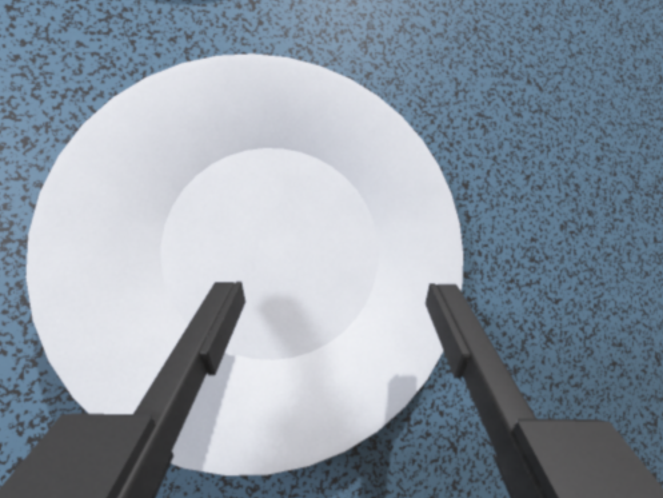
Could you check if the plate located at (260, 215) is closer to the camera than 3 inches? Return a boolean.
False
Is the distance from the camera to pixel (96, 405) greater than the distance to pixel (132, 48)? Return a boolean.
False
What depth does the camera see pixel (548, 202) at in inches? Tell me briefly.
Close to 6.1 inches.
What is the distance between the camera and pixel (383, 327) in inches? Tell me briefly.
About 4.6 inches from the camera.
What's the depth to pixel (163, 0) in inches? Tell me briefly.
I'd estimate 4.9 inches.
